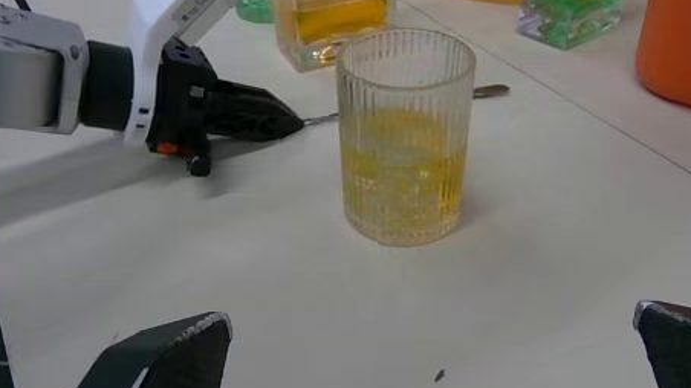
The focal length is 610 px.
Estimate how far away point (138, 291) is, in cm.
30.9
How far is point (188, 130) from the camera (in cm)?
36.5
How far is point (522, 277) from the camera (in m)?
0.318
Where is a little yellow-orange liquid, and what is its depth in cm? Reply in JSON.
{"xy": [402, 161], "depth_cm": 30.2}
